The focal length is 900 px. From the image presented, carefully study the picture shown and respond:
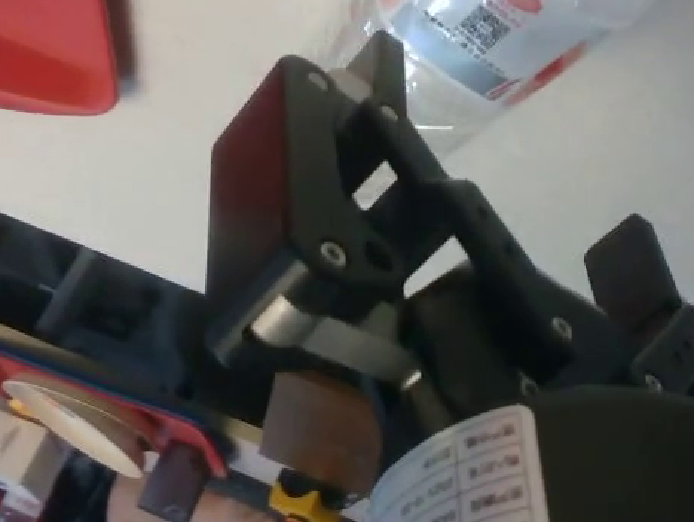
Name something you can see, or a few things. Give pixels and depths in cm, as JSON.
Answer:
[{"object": "tray", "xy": [8, 0], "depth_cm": 43.0}, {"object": "bottle", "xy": [513, 0], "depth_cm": 23.6}]

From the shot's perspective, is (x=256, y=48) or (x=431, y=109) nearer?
(x=431, y=109)

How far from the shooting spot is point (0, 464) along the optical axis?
4.542 ft

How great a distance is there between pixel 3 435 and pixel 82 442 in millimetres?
161

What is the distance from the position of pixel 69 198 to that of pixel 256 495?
0.991 metres

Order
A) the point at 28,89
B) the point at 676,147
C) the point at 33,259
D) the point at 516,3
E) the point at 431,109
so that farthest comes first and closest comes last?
the point at 33,259 → the point at 28,89 → the point at 676,147 → the point at 431,109 → the point at 516,3

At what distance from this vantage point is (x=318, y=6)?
0.356m

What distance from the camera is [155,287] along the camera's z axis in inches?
121.15

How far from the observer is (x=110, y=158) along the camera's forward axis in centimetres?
53.3

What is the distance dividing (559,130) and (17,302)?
1818mm

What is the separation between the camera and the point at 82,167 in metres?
0.557

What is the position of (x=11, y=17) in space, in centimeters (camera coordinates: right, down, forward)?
(-15.8, -11.5, 44.0)

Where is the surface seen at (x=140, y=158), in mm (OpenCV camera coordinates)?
(-116, -58, 520)

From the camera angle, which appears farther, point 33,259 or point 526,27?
point 33,259

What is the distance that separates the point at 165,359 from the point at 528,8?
3029 millimetres

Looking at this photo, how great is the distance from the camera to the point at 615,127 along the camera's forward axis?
0.351m

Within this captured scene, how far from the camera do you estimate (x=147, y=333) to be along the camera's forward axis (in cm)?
313.0

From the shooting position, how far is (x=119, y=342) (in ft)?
10.211
